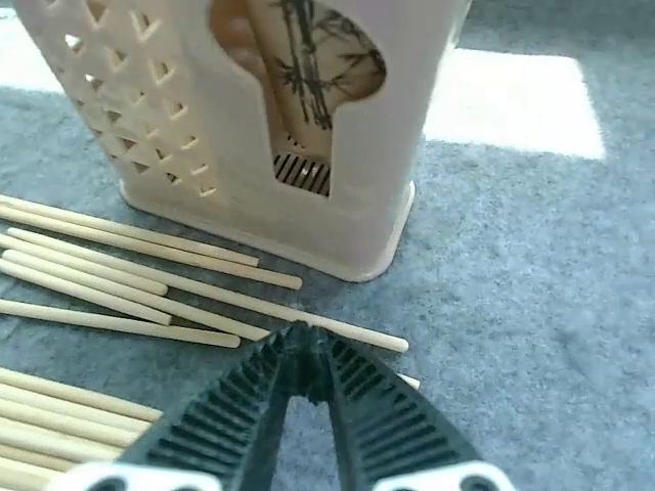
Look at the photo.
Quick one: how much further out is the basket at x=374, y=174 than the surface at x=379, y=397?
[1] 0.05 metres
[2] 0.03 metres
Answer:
[1] 0.05 metres
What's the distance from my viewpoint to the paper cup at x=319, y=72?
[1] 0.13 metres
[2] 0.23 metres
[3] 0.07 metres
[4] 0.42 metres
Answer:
[1] 0.13 metres
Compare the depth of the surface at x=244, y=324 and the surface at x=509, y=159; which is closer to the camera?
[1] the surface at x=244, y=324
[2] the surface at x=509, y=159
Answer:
[1] the surface at x=244, y=324
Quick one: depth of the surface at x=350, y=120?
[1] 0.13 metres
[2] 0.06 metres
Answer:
[1] 0.13 metres
